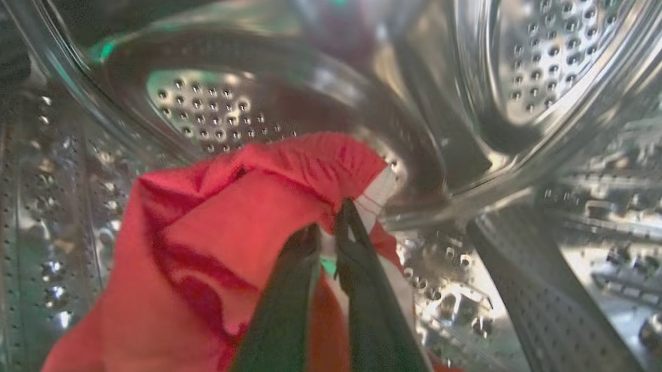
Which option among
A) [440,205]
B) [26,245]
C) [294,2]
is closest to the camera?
[26,245]

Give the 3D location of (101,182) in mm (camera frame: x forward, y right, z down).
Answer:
(226, -183, -2)

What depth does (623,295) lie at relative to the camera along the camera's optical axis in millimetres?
173

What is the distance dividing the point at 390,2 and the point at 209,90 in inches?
6.99

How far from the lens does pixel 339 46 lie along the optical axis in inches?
9.00

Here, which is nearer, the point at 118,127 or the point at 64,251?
the point at 64,251

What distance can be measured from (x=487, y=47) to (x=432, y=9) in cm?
5.8

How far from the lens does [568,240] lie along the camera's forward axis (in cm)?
21.4

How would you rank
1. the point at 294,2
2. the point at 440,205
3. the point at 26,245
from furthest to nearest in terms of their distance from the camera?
1. the point at 440,205
2. the point at 294,2
3. the point at 26,245

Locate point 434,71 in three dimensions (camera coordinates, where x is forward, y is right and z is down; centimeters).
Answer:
(23.5, 8.7, -9.6)

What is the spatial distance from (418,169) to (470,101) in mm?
84

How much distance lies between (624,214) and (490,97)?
0.133m

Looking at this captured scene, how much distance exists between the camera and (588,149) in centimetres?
23.8

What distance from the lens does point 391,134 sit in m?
0.278

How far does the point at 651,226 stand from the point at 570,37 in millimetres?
158

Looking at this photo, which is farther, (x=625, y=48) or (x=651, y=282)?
(x=625, y=48)

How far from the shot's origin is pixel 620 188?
0.203 m

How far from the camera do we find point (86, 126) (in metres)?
0.233

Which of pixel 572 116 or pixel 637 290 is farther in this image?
pixel 572 116

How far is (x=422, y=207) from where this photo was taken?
316mm

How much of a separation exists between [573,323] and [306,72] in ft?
0.874

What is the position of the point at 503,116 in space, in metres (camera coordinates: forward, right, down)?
(0.258, 0.160, -0.064)

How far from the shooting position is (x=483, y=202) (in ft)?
0.938
